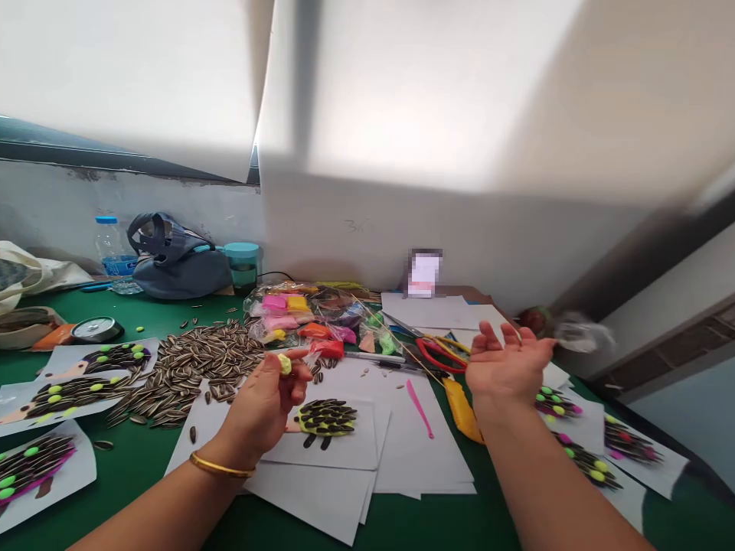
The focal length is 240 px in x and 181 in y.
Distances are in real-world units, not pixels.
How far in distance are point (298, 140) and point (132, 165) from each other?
1.080 feet

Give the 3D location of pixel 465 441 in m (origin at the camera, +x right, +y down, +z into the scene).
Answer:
(0.131, 0.303, 0.348)

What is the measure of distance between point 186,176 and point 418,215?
0.503 meters

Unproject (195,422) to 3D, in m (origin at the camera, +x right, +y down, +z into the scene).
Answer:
(-0.230, 0.262, 0.294)

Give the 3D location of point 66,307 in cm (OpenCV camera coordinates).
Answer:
(-64.3, 9.1, 44.1)

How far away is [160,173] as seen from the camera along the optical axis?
0.442m

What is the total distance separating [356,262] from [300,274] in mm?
163

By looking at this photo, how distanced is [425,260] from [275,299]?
0.398 meters

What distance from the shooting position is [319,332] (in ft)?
1.566

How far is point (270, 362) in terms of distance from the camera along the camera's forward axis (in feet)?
0.900

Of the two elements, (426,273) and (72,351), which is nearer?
(72,351)

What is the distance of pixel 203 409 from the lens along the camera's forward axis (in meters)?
0.311

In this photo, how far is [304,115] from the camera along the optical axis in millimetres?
425

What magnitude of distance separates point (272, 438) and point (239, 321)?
31.2 centimetres

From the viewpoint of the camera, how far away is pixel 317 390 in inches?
14.79

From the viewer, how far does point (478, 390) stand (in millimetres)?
329

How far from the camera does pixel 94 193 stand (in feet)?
1.462

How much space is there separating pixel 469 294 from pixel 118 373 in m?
0.804

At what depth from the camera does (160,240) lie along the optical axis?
48.1cm

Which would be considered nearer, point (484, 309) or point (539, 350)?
point (539, 350)

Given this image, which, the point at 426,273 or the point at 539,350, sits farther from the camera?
the point at 426,273
